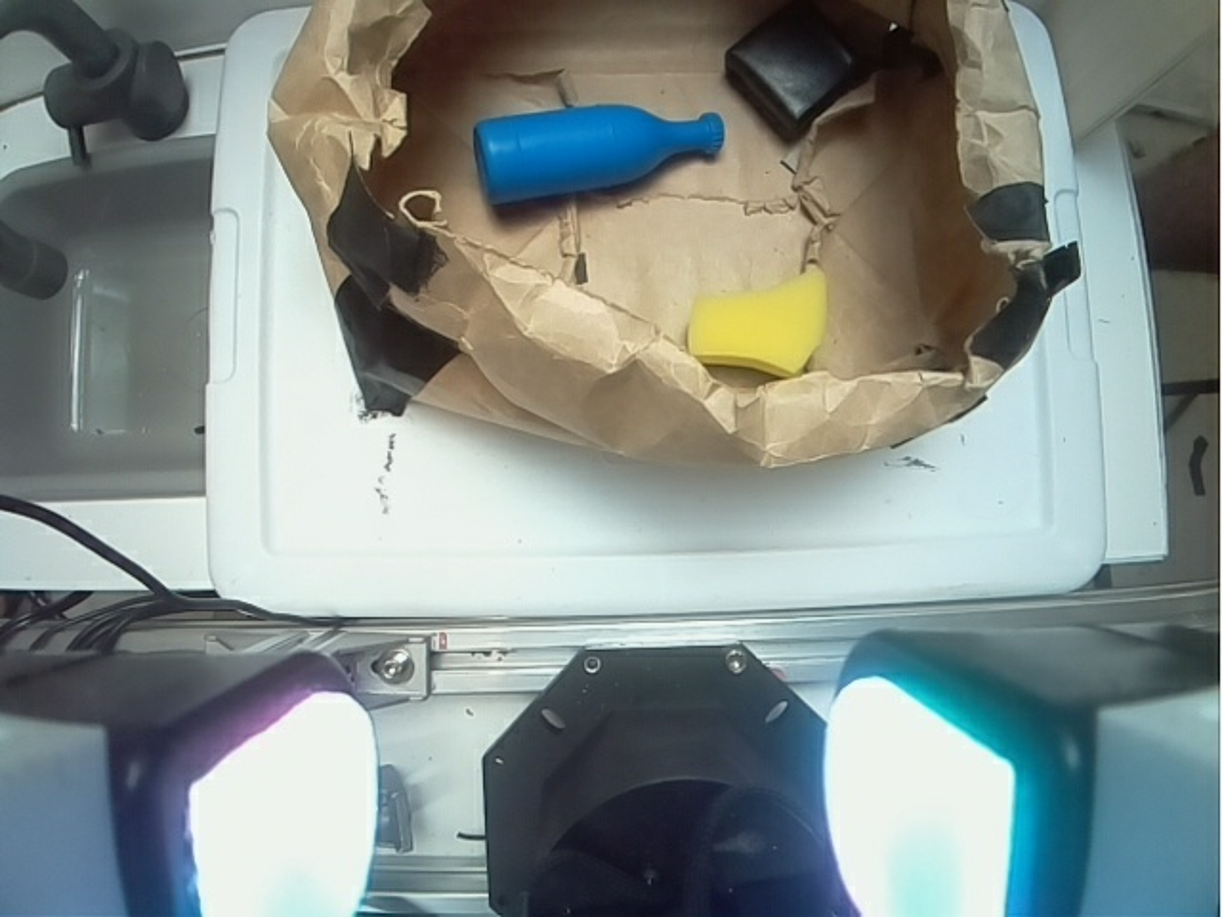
Input: How much jaw opening does the blue bottle near x=594, y=151 require?
Output: around 3.5 centimeters
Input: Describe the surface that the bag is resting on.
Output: It rests on a white plastic surface, like a storage bin lid, beside a grey sink.
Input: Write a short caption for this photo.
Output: Paper bag holding assorted objects
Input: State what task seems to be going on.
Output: A robot gripper seems to be putting items into an open container or taking them out.
